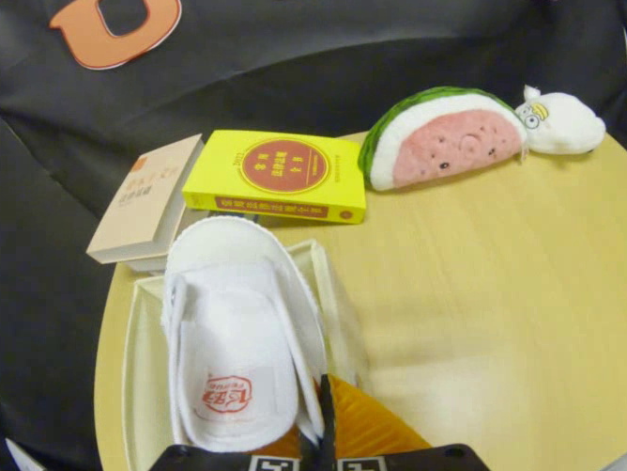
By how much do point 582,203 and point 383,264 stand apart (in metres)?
0.30

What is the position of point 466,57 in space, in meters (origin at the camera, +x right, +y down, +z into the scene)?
(0.361, -0.496, 0.531)

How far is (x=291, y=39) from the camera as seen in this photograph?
502mm

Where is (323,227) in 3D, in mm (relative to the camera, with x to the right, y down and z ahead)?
(12, -10, 359)

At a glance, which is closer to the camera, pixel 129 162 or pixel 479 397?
pixel 479 397

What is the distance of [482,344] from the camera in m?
0.23

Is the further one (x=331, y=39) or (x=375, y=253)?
(x=331, y=39)

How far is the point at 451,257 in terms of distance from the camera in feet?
0.96

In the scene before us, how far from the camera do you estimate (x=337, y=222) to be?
1.182ft

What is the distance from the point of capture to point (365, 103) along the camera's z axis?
2.086ft

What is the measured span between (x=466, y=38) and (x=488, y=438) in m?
0.82

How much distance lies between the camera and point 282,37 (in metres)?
0.50

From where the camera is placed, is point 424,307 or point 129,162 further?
point 129,162

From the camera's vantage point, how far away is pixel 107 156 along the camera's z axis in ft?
2.11

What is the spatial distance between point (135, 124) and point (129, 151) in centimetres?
9.0

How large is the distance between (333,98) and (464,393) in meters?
0.67

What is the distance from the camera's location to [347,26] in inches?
19.03
